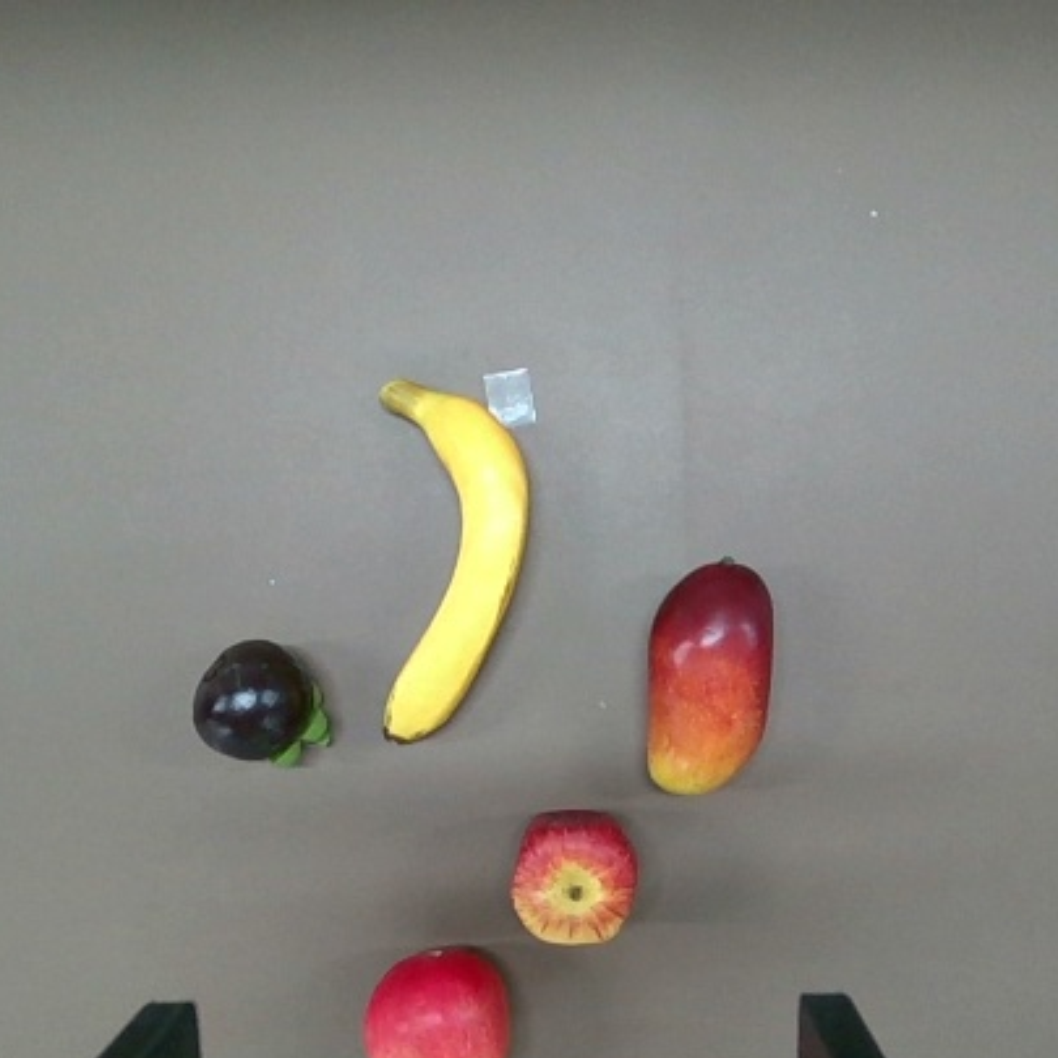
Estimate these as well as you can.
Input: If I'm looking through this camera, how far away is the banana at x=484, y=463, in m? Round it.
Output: 0.51
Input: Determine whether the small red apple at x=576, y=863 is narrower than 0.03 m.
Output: no
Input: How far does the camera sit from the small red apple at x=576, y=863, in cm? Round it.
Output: 50
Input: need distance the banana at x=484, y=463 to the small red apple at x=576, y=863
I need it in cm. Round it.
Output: 20
